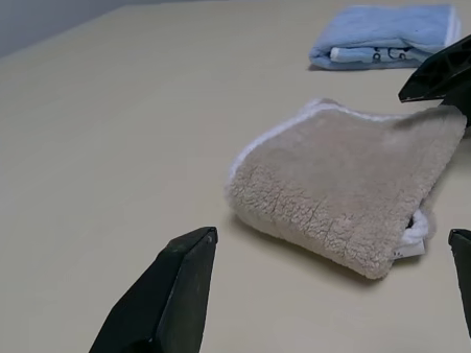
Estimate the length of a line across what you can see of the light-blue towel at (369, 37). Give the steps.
True span ≈ 15.6 cm
Endpoints: (318, 38), (458, 36)
Span in the image = √((458 - 318)² + (38 - 36)²) = 140 px
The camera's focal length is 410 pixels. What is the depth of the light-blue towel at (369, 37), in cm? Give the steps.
Depth = focal length × true span / span in the image = 410 × 15.6 / 140 = 45.7 cm
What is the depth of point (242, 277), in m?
0.259
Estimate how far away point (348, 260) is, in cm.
23.2
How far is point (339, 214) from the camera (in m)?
0.240
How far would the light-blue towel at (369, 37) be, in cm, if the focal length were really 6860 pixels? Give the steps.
Depth = focal length × true span / span in the image = 6860 × 15.6 / 140 = 764.4 cm
